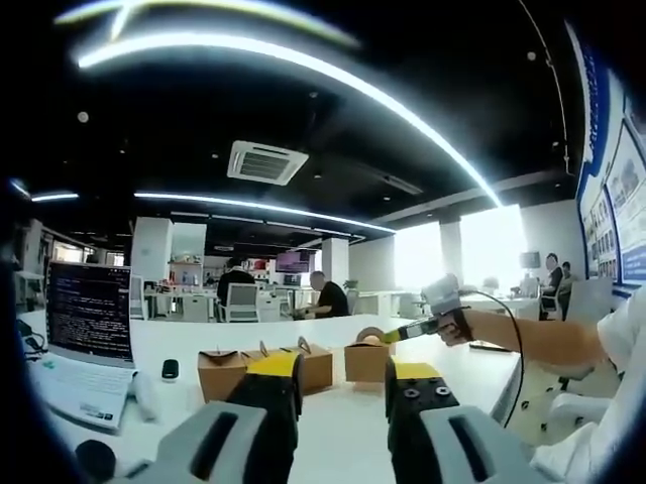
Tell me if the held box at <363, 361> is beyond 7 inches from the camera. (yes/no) yes
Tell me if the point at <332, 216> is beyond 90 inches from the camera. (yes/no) yes
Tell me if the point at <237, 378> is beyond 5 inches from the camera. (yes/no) yes
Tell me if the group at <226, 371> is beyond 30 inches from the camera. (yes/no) no
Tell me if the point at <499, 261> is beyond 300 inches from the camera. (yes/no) no
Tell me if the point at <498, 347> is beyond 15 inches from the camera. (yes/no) yes
